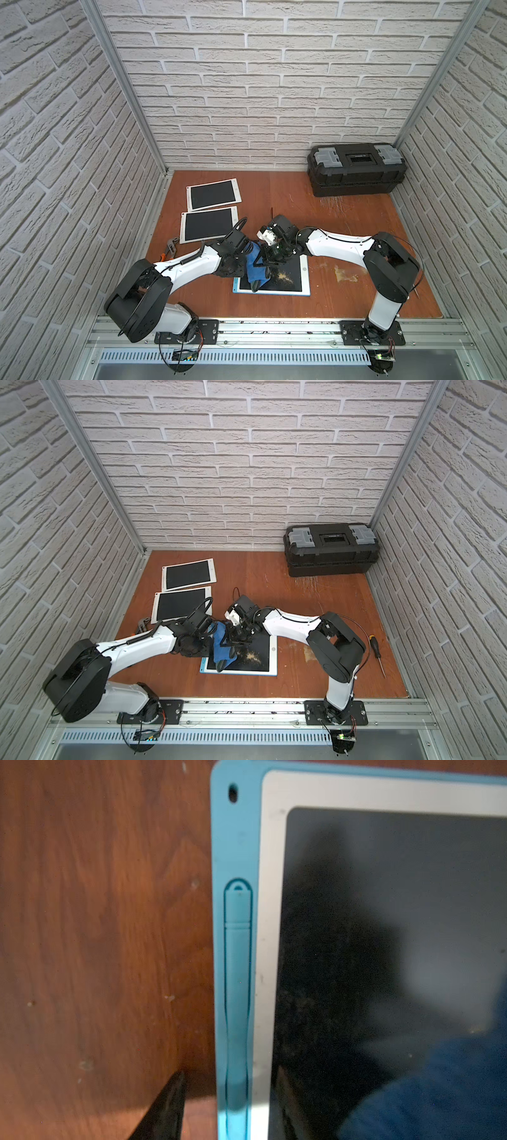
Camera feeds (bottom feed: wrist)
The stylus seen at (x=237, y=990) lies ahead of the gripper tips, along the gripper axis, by 0.7 cm.
